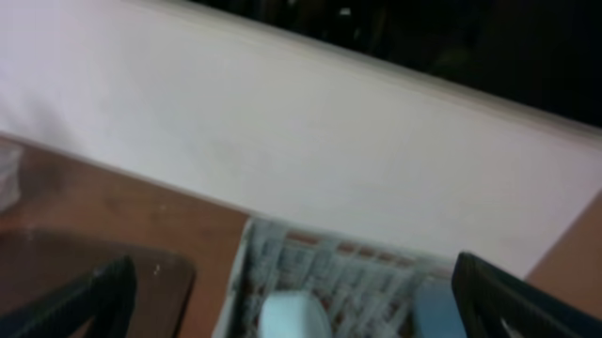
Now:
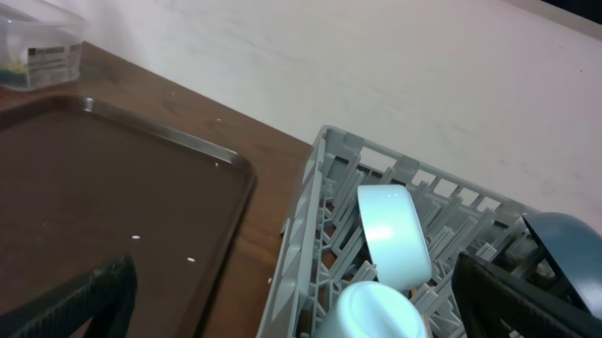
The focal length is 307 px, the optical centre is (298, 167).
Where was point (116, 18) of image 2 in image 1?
[52, 119]
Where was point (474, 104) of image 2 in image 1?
[385, 170]
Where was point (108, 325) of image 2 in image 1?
on the gripper
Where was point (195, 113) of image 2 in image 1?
[137, 206]
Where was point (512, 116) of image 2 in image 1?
[418, 177]
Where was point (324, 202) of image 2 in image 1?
[256, 287]
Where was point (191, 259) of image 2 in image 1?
out of view
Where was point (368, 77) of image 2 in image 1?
[290, 155]
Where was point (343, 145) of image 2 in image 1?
[270, 229]
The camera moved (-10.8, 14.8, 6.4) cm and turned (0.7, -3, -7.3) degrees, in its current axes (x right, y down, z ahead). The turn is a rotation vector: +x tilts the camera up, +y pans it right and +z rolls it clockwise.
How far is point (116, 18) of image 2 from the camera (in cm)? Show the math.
Match in image 1: (52, 119)
Lens distortion: small
Without the rotation = (52, 119) rotated by (-0.7, 3, 7.3) degrees = (85, 96)
Disparity in y = 96 - 18 = 78 px
Pixels from centre = 96 - 167 = -71 px
Depth = (focal length * move down - pixels from centre * move ahead) / disparity = (307 * 14.8 - (-71) * 6.4) / 78 = (4543.6 - (-454.4)) / 78 = 4998 / 78 = 64.1 cm
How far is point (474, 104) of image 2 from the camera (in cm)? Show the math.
Match in image 1: (385, 170)
Lens distortion: small
Without the rotation = (385, 170) rotated by (-0.7, 3, 7.3) degrees = (401, 186)
Disparity in y = 186 - 104 = 82 px
Pixels from centre = 186 - 167 = 19 px
Depth = (focal length * move down - pixels from centre * move ahead) / disparity = (307 * 14.8 - 19 * 6.4) / 82 = (4543.6 - 121.6) / 82 = 4422 / 82 = 53.9 cm
